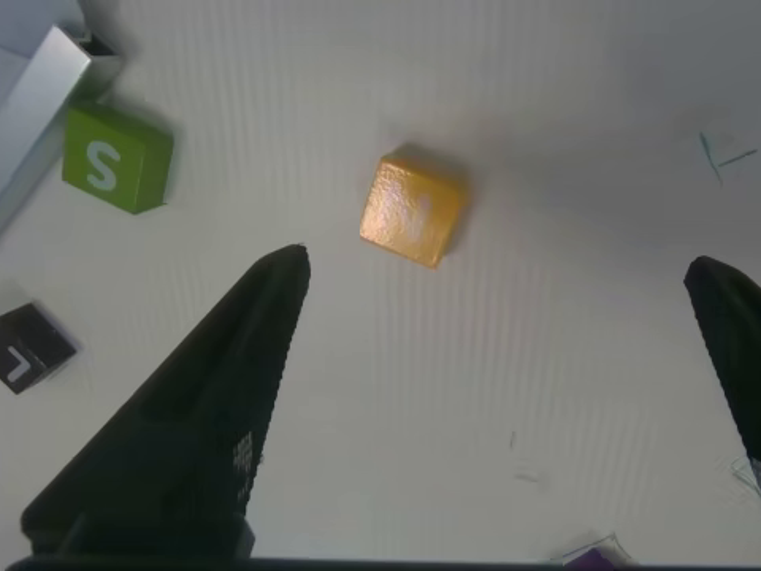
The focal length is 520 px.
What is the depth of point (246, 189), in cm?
19.2
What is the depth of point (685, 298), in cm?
18.2
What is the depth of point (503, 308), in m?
0.19
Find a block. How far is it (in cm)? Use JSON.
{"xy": [118, 151], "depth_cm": 17.7}
